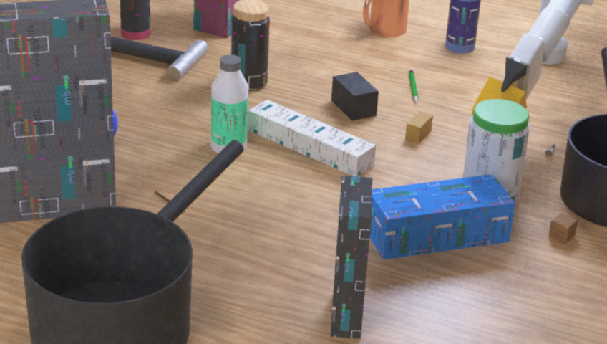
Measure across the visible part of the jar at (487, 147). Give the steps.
True size ≈ 8.2 cm
Endpoints: (466, 144), (525, 153)
Size in the image = √((525 - 466)² + (153 - 144)²) = 60 px
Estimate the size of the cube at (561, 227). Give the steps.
True size ≈ 3.7 cm
Endpoints: (550, 223), (575, 233)
Size in the image = √((575 - 550)² + (233 - 223)²) = 27 px
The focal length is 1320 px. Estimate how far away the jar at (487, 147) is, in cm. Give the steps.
Distance = focal length × true size / size in the image = 1320 × 8.2 / 60 = 180.4 cm
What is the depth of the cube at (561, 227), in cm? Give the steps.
Distance = focal length × true size / size in the image = 1320 × 3.7 / 27 = 180.9 cm
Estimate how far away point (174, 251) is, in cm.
163.0
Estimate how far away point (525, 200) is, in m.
1.912
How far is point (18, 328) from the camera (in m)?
1.610
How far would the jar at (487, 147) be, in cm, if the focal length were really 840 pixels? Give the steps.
Distance = focal length × true size / size in the image = 840 × 8.2 / 60 = 114.8 cm
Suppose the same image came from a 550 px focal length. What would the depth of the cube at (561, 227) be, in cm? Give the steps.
Distance = focal length × true size / size in the image = 550 × 3.7 / 27 = 75.4 cm
